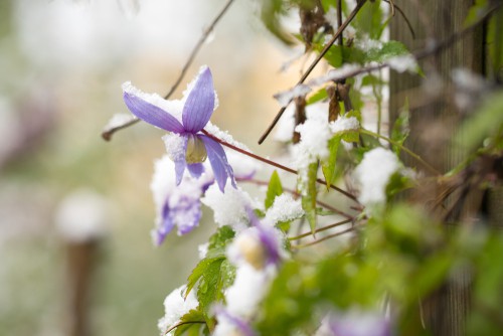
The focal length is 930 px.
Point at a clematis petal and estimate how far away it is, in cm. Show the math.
Pixel: (199, 103)
Opposite edges: (191, 132), (208, 68)
Span in pixels = √((208 - 191)² + (132 - 68)²) = 66 px
Real span ≈ 2.4 cm
Distance = focal length × real span / span in pixels = 930 × 2.4 / 66 = 33.8 cm
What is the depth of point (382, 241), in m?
0.26
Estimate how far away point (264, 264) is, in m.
0.29
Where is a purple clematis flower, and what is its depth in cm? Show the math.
Pixel: (186, 128)
Opposite edges: (129, 82), (234, 186)
Span in pixels = √((234 - 129)² + (186 - 82)²) = 148 px
Real span ≈ 5.5 cm
Distance = focal length × real span / span in pixels = 930 × 5.5 / 148 = 34.6 cm
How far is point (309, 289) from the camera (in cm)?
25.9
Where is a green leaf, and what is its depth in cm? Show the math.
Pixel: (212, 272)
Opposite edges: (206, 321), (225, 226)
Span in pixels = √((225 - 206)² + (321 - 226)²) = 97 px
Real span ≈ 3.7 cm
Distance = focal length × real span / span in pixels = 930 × 3.7 / 97 = 35.5 cm
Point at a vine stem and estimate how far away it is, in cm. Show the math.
Pixel: (276, 164)
Opposite edges: (201, 130), (358, 202)
Span in pixels = √((358 - 201)² + (202 - 130)²) = 173 px
Real span ≈ 6.8 cm
Distance = focal length × real span / span in pixels = 930 × 6.8 / 173 = 36.6 cm
